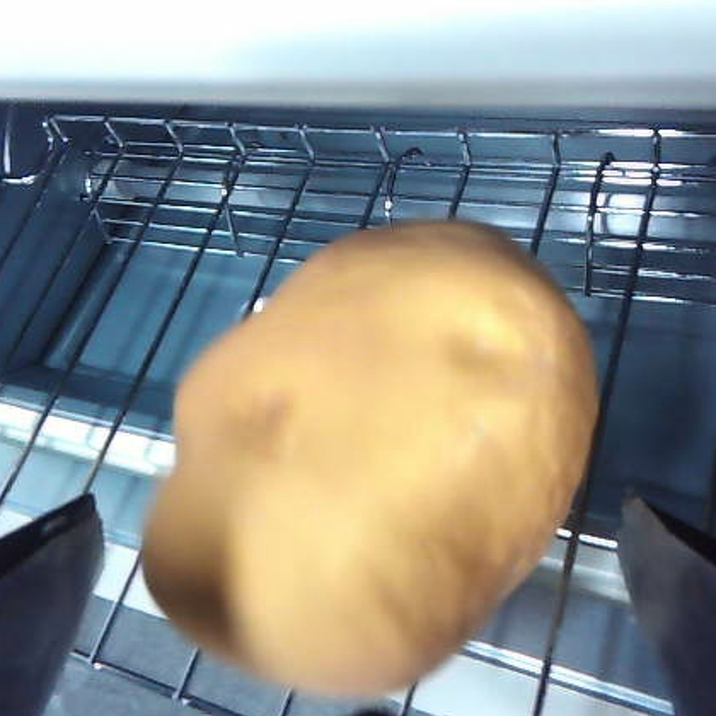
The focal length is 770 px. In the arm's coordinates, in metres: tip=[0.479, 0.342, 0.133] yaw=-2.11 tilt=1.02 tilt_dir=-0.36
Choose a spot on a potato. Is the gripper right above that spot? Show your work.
Potato: at (375, 456)
Spot straight below the gripper: (360, 514)
Error right in the picture ≈ 0.011 m
Error up in the picture ≈ -0.009 m (measured in the arm's xy plane; from this camera angle, the point appears above the landing spot)
Picture right, in the arm's axes = (cos(yaw), sin(yaw)) = (cos(-2.11), sin(-2.11)) = (-0.513, -0.858)
Picture up, in the arm's axes = (-sin(yaw), cos(yaw)) = (0.858, -0.513)
Move = error right × picture right + error up × picture up = 0.011 × (-0.513, -0.858) + (-0.009) × (0.858, -0.513) = (-0.013, -0.005) m
Goal = tip + move = (0.479, 0.342) + (-0.013, -0.005) = (0.466, 0.337) m
Distance to move = √((-0.013)² + (-0.005)²) = 0.014 m
Lined up (within 0.02 m)? 0.014 < 0.02, so yes
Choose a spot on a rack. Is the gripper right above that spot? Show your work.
Rack: at (312, 196)
Spot straight below the gripper: (360, 514)
Error right in the picture ≈ -0.036 m
Error up in the picture ≈ 0.153 m
Picture right, in the arm's axes = (cos(yaw), sin(yaw)) = (cos(-2.11), sin(-2.11)) = (-0.513, -0.858)
Picture up, in the arm's axes = (-sin(yaw), cos(yaw)) = (0.858, -0.513)
Move = error right × picture right + error up × picture up = -0.036 × (-0.513, -0.858) + 0.153 × (0.858, -0.513) = (0.150, -0.048) m
Goal = tip + move = (0.479, 0.342) + (0.150, -0.048) = (0.629, 0.294) m
Distance to move = √(0.150² + (-0.048)²) = 0.157 m
Lined up (within 0.02 m)? 0.157 ≥ 0.02, so no
